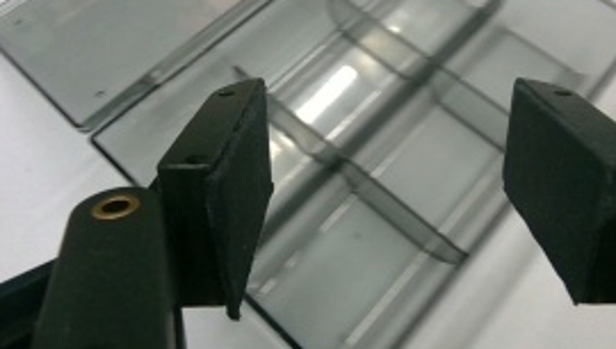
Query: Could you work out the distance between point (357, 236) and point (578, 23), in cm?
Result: 14 centimeters
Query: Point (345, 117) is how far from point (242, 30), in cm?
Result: 6 centimeters
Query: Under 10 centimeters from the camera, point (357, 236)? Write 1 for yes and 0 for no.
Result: 0
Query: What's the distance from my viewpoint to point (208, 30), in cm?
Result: 20 centimeters
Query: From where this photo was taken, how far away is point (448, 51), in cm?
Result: 23 centimeters
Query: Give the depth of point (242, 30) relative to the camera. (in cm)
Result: 20 centimeters
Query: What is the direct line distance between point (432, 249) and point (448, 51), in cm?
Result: 10 centimeters
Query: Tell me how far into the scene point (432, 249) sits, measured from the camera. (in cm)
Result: 19 centimeters
